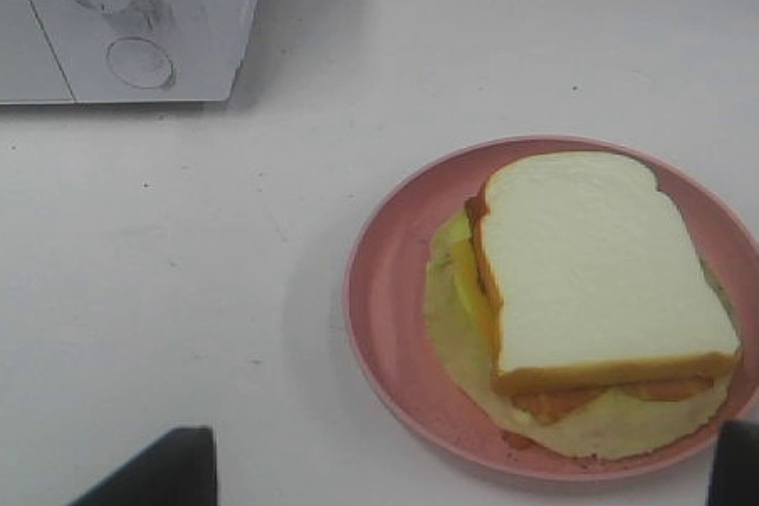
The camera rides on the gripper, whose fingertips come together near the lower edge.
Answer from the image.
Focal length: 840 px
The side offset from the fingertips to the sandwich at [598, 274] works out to seven centimetres right.
